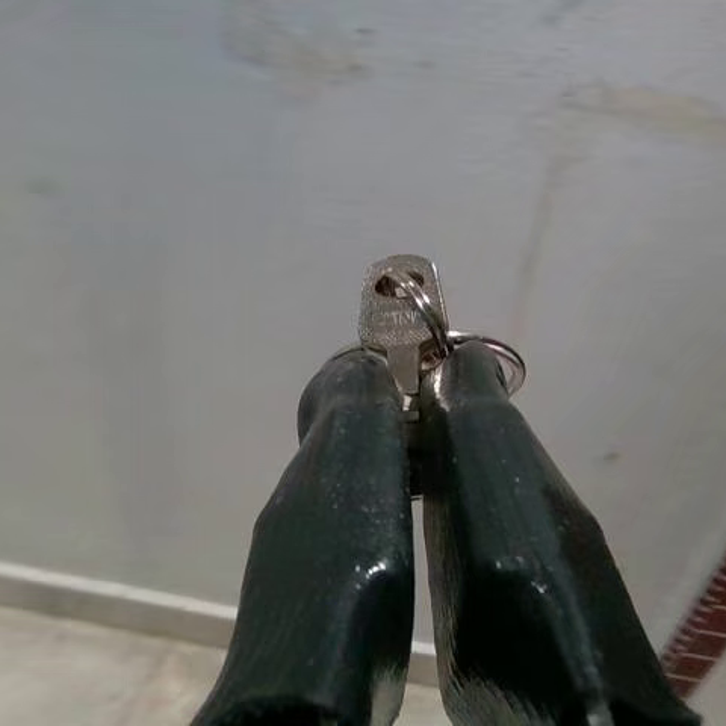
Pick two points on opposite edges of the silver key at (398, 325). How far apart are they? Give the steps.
Actual span ≈ 1.4 cm
Edges: (358, 329), (447, 322)
Span in pixels = sqrt((447 - 358)^2 + (329 - 322)^2) = 89 px
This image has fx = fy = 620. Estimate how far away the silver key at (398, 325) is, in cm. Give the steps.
Distance = focal length * actual span / span in pixels = 620 * 1.4 / 89 = 9.8 cm
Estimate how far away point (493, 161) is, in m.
0.526
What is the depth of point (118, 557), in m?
0.869
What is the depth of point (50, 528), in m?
0.862
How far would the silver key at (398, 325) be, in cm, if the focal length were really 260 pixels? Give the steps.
Distance = focal length * actual span / span in pixels = 260 * 1.4 / 89 = 4.1 cm
